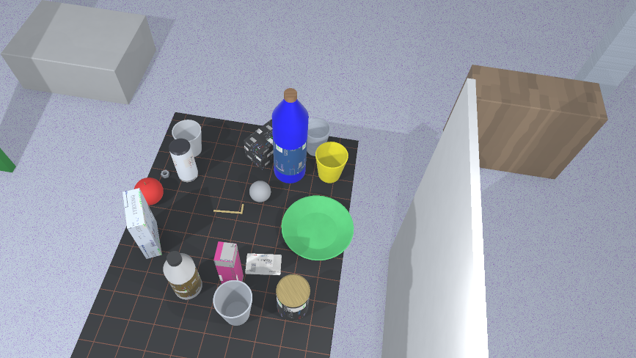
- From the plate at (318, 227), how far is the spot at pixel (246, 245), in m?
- 0.19 m
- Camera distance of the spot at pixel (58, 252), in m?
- 1.91 m
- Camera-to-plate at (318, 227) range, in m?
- 1.21 m
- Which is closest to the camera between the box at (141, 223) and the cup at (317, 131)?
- the box
